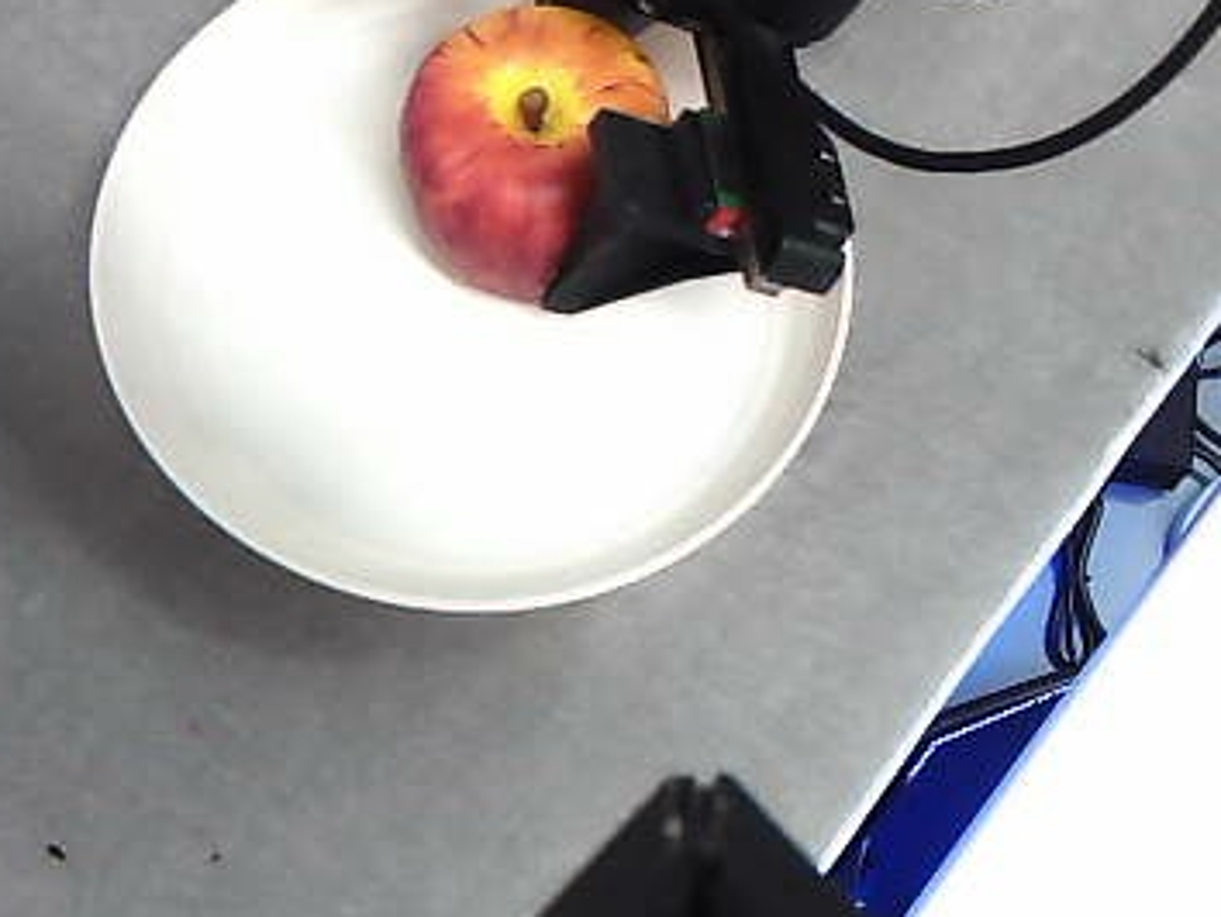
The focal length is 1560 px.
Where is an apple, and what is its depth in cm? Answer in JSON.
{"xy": [501, 105], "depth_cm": 40.2}
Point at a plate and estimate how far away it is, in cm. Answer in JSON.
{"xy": [415, 439], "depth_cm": 42.0}
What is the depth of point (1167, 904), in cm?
40.0
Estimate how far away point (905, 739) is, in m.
0.411
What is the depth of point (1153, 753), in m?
0.413
